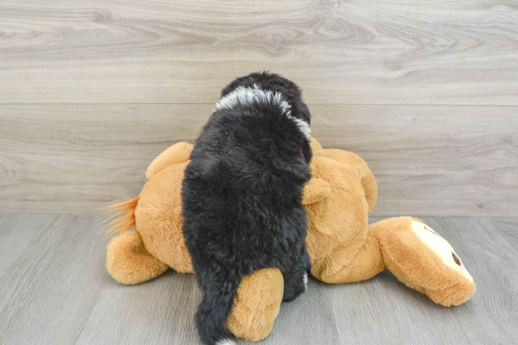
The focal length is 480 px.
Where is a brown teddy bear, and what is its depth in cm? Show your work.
Pixel: (325, 239)
Opposite edges: (109, 226), (455, 252)
Span in the image = √((455 - 109)² + (252 - 226)²) = 347 px
Real span ≈ 56.0 cm
Depth = focal length · real span / span in the image = 480 · 56.0 / 347 = 77.5 cm
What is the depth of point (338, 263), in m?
0.78
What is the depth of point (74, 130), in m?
0.97
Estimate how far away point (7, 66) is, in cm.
93.2
